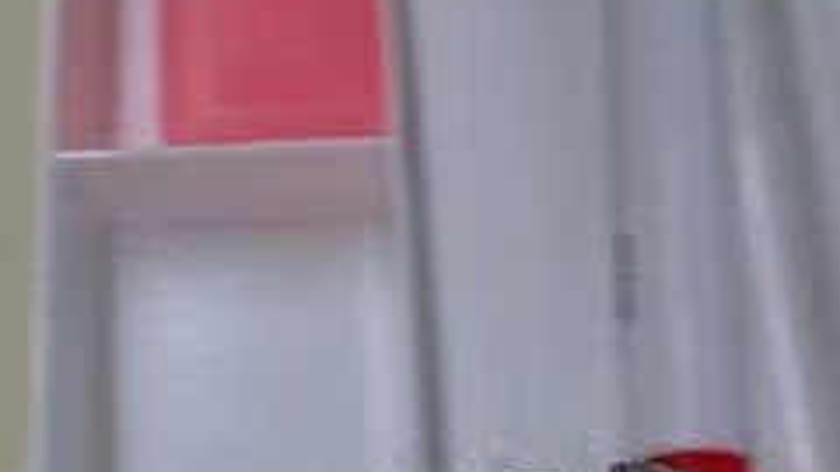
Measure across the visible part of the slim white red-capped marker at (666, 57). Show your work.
True size ≈ 1.2 cm
Edges: (606, 62), (707, 54)
Size in pixels = sqrt((707 - 606)^2 + (62 - 54)^2) = 101 px
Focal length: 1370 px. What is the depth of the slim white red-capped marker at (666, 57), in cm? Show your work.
Distance from the camera = focal length * true size / size in pixels = 1370 * 1.2 / 101 = 16.3 cm
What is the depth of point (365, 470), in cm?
15.0
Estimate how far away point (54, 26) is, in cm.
16.9
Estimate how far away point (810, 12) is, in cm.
17.1
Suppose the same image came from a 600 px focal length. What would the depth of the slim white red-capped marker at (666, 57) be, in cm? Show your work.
Distance from the camera = focal length * true size / size in pixels = 600 * 1.2 / 101 = 7.1 cm
